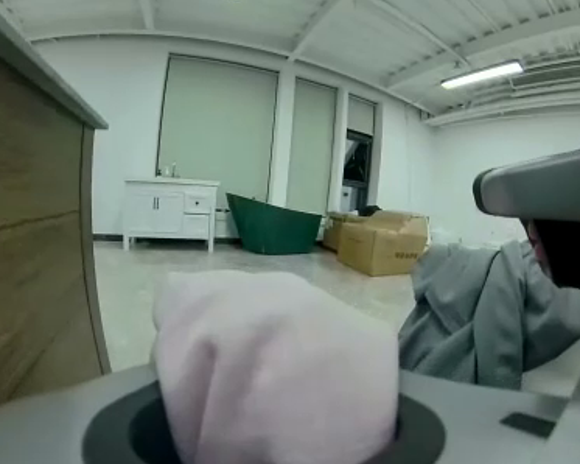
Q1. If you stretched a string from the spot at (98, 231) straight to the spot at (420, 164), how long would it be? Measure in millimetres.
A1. 5460 mm.

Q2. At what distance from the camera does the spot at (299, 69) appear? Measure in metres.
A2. 3.15 m.

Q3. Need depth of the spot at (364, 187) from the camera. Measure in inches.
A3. 164 in.

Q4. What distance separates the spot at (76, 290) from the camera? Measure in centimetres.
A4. 26 cm.

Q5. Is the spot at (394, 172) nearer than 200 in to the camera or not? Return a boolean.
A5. True

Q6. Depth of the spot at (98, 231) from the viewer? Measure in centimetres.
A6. 236 cm.

